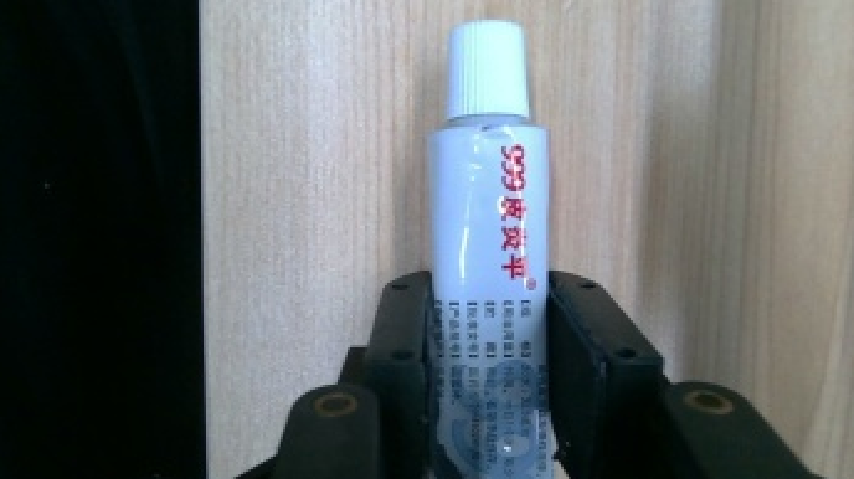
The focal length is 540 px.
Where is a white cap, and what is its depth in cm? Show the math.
Location: (487, 65)
Opposite edges: (487, 21), (487, 112)
Apparent span = 112 - 21 = 91 px
Real span ~ 1.4 cm
Depth = focal length * real span / apparent span = 540 * 1.4 / 91 = 8.3 cm
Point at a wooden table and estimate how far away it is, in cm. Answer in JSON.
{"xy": [664, 167], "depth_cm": 10.8}
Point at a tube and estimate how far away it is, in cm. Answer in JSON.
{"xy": [487, 266], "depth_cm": 8.1}
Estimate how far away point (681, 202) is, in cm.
10.9
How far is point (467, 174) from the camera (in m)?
0.079
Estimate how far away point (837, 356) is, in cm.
11.1
